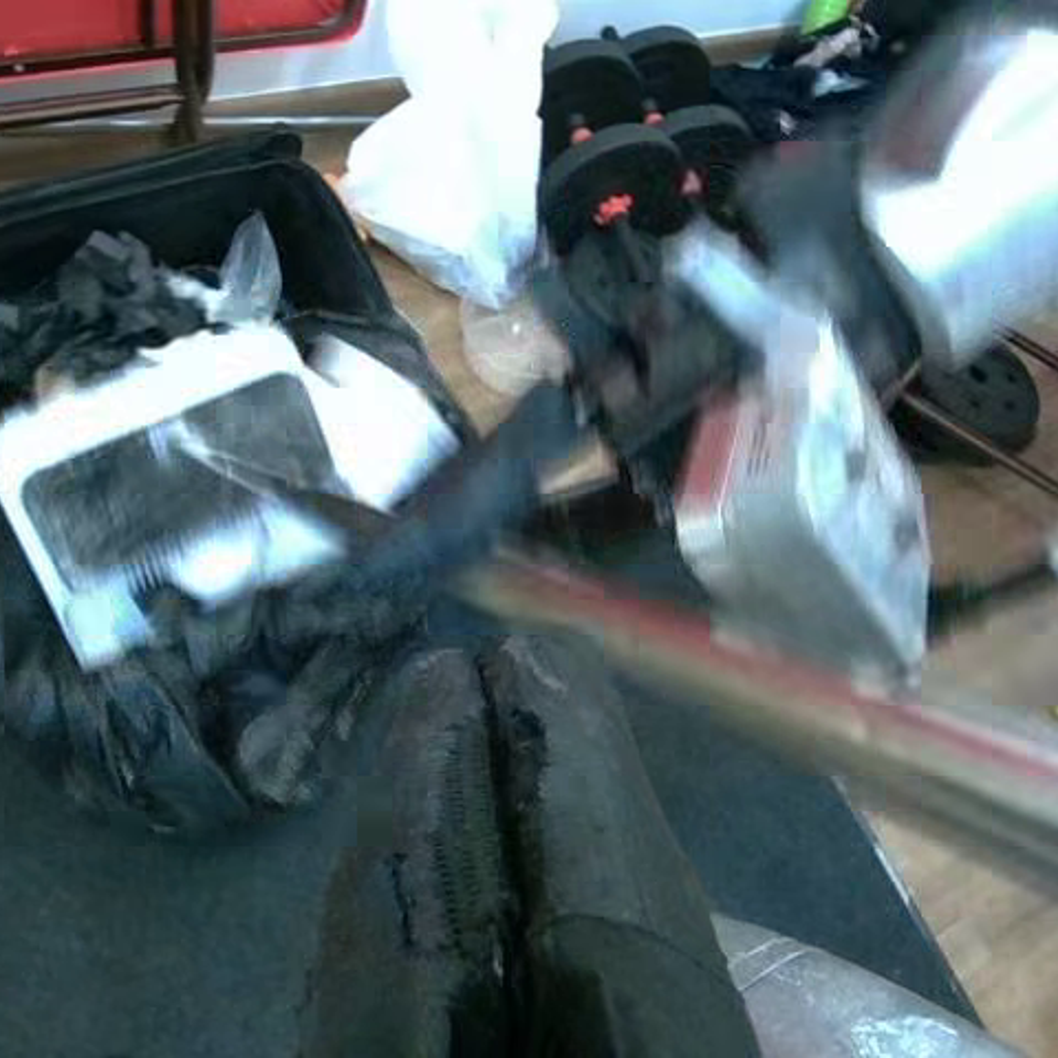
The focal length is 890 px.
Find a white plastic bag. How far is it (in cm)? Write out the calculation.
Pixel: (439, 181)
Edges: (358, 137), (538, 155)
Span in the image = √((538 − 358)² + (155 − 137)²) = 181 px
Actual span ≈ 21.8 cm
Depth = focal length × actual span / span in the image = 890 × 21.8 / 181 = 107.2 cm
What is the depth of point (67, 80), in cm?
93.3
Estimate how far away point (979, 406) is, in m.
1.20
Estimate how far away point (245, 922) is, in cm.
78.6
